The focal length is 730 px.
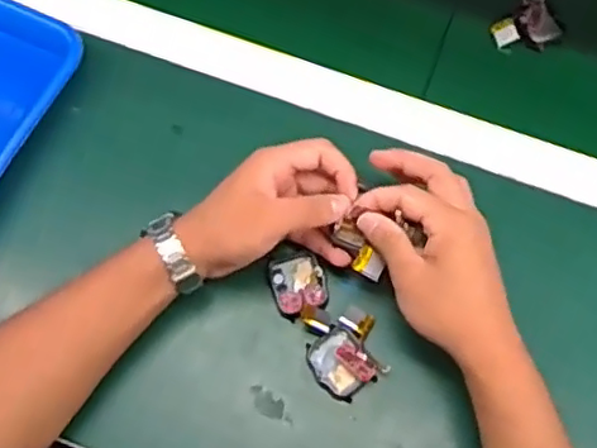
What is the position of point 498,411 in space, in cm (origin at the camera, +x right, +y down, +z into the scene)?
(11.8, 11.0, 42.3)

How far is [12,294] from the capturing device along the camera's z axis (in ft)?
1.798

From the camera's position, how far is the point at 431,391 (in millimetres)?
498

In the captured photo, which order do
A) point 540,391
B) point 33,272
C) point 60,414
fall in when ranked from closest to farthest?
point 540,391 → point 60,414 → point 33,272

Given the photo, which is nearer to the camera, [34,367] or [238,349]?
[34,367]

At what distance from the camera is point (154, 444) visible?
483mm

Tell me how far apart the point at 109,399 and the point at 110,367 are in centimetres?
2.2

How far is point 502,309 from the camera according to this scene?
1.446 feet

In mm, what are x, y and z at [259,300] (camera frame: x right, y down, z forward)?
(-27, 55, 522)

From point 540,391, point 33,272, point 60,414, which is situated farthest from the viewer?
point 33,272

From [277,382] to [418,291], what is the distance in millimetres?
124

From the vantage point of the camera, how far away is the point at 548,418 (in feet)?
1.371

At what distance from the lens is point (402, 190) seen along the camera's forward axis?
0.472 metres

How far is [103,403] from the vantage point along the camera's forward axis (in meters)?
0.487

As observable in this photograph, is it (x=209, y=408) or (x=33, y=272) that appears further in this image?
(x=33, y=272)

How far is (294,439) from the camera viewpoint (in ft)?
1.606

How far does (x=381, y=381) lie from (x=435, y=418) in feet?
0.144

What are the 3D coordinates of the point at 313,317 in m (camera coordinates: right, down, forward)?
(0.010, 0.064, 0.500)

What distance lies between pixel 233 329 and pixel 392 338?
0.112 meters

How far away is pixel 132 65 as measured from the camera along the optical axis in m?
0.574

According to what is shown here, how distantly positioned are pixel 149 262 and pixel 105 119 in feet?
0.505

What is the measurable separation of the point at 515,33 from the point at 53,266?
1.361ft

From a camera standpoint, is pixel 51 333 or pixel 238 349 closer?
pixel 51 333
